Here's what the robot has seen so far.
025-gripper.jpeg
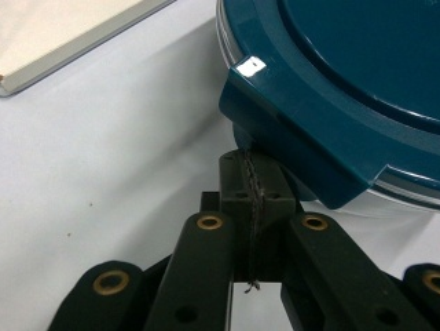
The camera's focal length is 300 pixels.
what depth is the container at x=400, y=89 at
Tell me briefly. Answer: Roughly 0.085 m.
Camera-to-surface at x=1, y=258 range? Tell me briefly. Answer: Looks like 0.123 m.
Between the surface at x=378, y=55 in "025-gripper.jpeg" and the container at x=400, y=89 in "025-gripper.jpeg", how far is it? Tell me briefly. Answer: About 0.013 m, straight-line.
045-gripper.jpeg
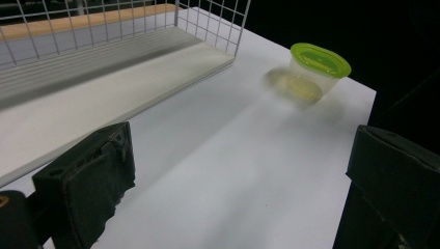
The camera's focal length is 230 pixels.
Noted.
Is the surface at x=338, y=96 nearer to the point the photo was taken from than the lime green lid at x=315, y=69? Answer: No
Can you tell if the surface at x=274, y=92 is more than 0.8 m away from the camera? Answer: No
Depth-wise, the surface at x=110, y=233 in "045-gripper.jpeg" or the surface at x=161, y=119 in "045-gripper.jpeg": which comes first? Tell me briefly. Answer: Looks like the surface at x=110, y=233 in "045-gripper.jpeg".
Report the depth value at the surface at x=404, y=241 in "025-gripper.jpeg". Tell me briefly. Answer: It's 0.140 m away.
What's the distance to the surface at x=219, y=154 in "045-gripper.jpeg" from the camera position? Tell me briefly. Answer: Approximately 0.262 m.
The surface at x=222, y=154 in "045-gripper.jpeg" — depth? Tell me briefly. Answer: It's 0.263 m away.
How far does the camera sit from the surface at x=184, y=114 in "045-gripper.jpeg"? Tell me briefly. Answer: Roughly 0.298 m from the viewpoint.
